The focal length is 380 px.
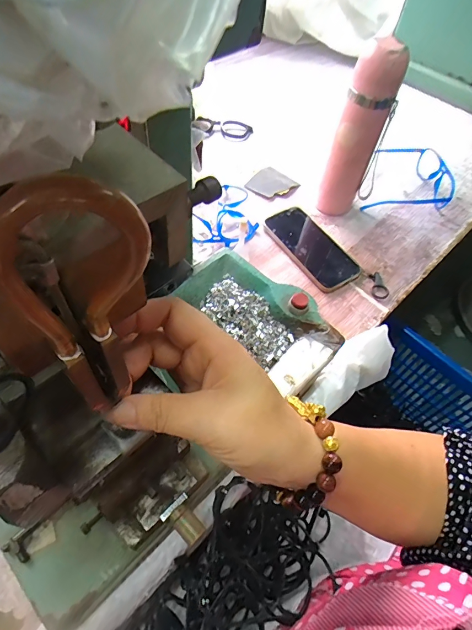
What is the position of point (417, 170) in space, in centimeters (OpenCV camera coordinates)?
(34.1, -27.1, 70.5)

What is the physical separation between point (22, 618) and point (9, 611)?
0.043 ft

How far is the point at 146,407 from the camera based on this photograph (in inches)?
8.05

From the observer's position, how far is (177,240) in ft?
0.562

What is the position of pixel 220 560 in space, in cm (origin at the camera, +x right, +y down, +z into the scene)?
(-1.4, 22.6, 34.6)

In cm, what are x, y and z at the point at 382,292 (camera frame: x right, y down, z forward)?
(21.3, -3.2, 54.7)

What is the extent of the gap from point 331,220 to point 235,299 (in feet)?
0.921

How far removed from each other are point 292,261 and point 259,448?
1.305 ft

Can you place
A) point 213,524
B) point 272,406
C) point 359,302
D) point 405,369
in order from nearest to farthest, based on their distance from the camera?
point 272,406 → point 213,524 → point 359,302 → point 405,369

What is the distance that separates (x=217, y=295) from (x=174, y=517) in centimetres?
23.6

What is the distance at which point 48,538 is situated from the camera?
1.017 ft

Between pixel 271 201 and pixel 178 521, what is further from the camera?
pixel 271 201

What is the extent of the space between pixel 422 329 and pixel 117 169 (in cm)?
152.8

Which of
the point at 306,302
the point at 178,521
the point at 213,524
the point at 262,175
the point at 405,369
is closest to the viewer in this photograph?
the point at 178,521

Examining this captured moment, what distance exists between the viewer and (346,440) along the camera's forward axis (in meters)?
0.239

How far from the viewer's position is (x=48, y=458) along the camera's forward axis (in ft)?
0.705

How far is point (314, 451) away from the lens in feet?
0.734

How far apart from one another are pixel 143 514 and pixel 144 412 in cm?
14.8

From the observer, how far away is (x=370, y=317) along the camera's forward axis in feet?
1.714

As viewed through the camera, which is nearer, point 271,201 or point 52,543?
point 52,543

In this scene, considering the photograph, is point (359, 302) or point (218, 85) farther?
point (218, 85)

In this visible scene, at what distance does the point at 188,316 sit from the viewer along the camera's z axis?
22.1 centimetres

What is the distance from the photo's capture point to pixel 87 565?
304mm
